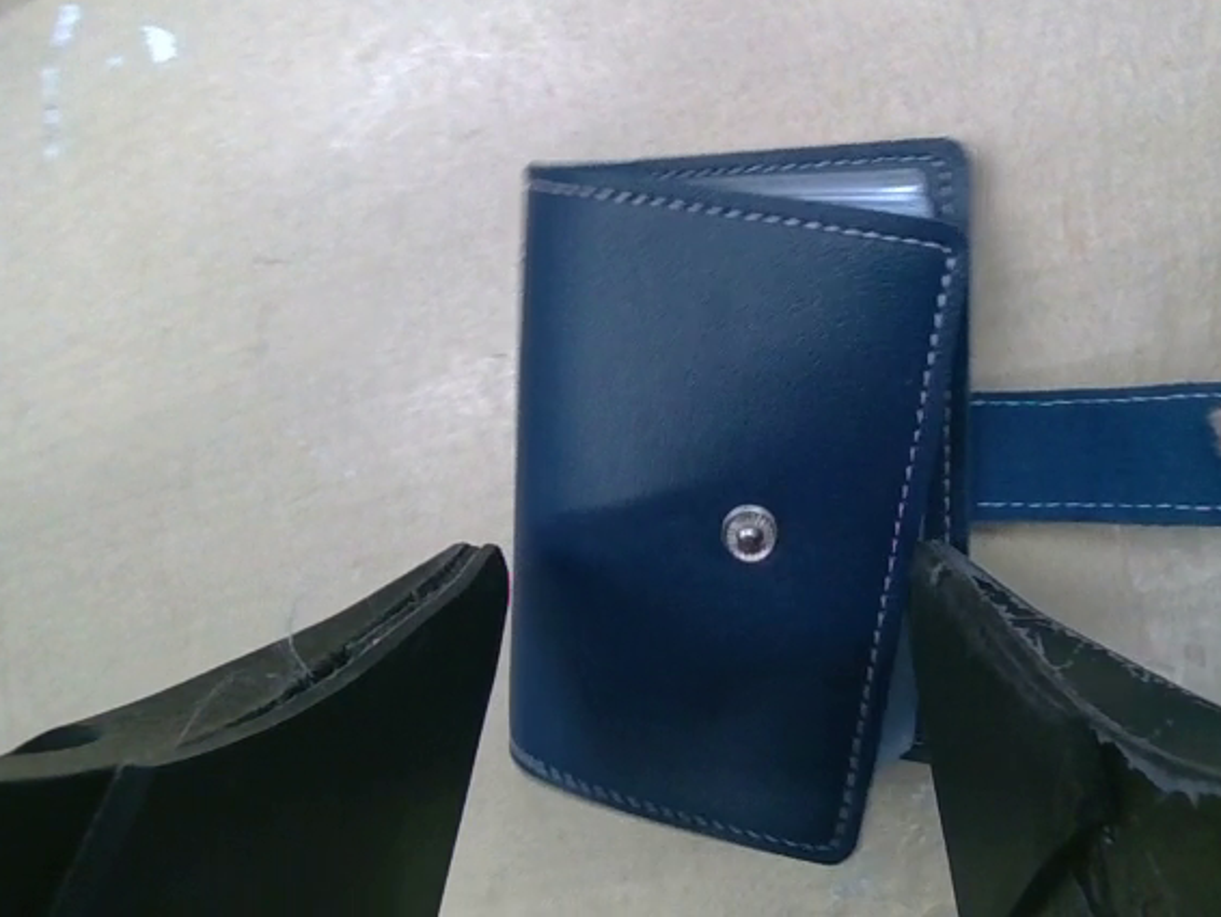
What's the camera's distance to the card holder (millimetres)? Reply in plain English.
It's 147 mm away.

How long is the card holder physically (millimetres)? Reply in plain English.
Roughly 115 mm.

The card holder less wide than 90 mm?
yes

